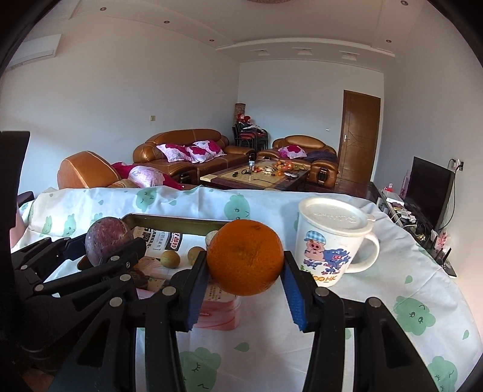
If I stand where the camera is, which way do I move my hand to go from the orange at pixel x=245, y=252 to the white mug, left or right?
Right.
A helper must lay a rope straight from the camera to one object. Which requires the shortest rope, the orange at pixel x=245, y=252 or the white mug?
The orange.
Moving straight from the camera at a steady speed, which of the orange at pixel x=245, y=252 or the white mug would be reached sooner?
The orange.
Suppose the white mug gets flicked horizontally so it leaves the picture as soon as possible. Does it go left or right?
Right.
